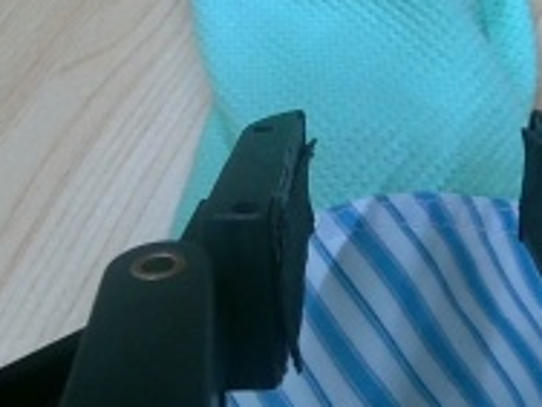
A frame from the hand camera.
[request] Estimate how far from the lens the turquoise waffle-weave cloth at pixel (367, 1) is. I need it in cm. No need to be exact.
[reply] 15 cm
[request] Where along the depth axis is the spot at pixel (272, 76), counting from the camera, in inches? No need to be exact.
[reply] 6 in
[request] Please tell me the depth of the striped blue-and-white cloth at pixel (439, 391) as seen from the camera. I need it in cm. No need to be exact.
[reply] 12 cm
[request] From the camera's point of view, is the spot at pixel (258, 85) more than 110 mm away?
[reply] yep
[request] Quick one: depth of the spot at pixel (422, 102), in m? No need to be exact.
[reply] 0.14 m
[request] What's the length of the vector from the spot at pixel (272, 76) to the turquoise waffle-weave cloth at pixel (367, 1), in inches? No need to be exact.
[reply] 1 in
